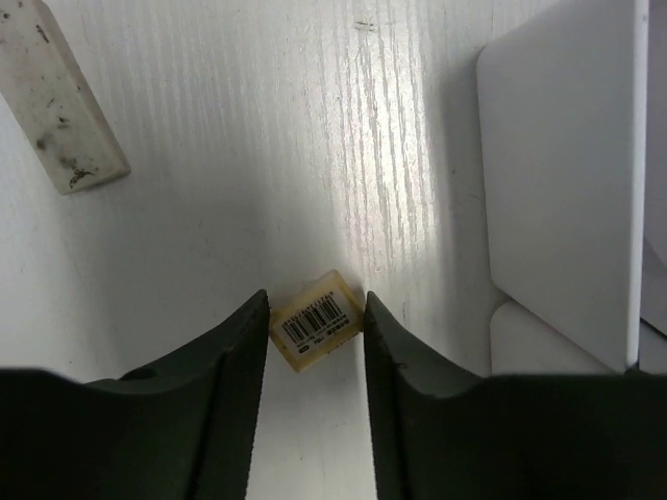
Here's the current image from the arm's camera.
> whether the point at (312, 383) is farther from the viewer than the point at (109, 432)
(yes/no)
Yes.
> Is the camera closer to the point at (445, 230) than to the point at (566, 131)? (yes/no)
No.
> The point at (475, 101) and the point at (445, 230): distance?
46 millimeters.
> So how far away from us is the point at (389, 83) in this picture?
137 millimeters.
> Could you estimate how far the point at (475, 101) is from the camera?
142 millimeters.
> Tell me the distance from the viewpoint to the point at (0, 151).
130 millimeters.
